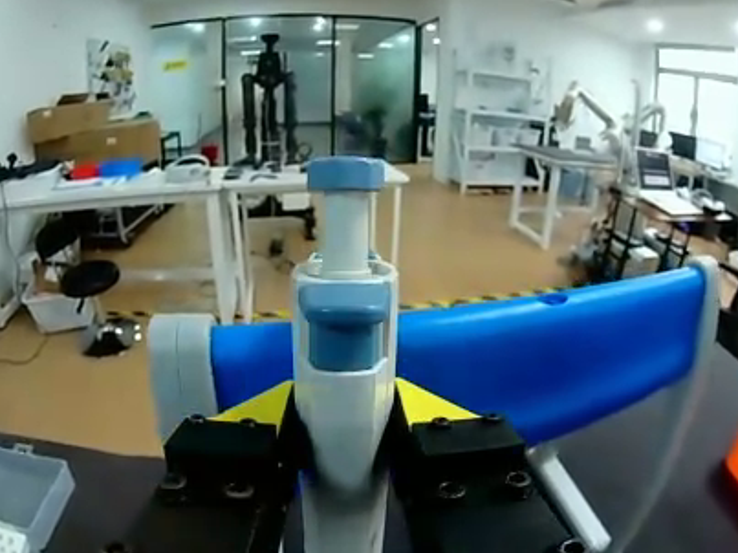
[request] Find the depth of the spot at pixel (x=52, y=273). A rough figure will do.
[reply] 148cm
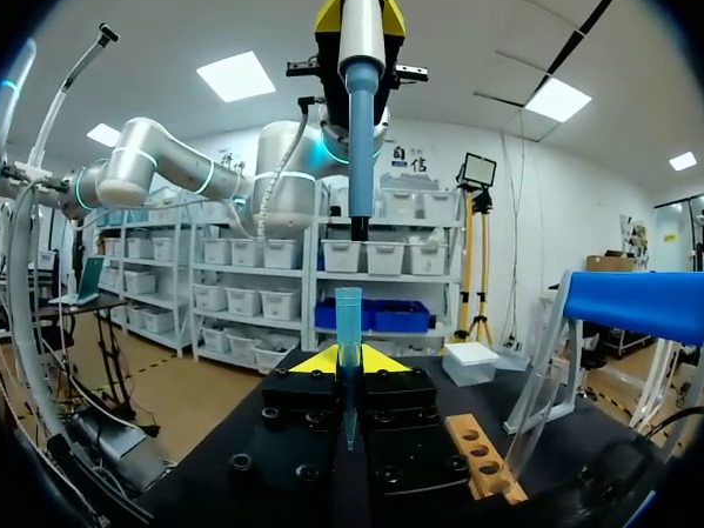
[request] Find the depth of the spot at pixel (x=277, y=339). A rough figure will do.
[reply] 203cm
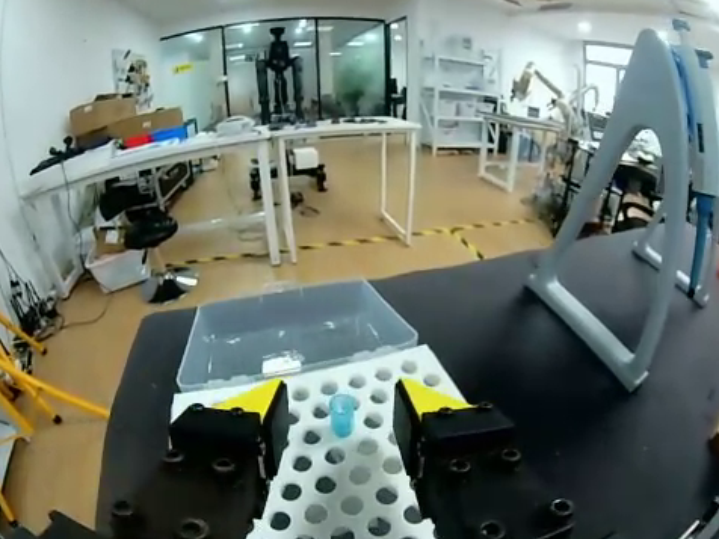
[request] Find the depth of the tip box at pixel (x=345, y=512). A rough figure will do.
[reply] 9cm
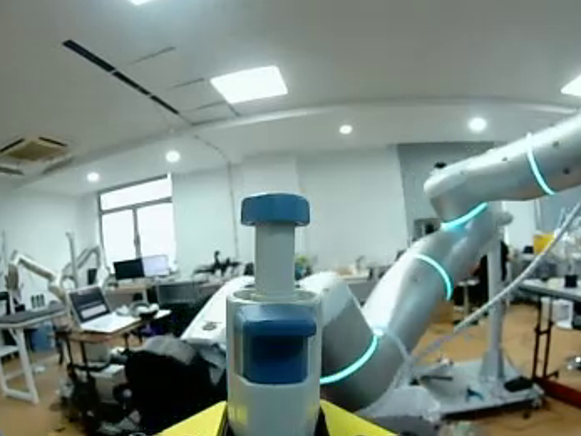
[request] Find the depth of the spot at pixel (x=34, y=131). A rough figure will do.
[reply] 294cm
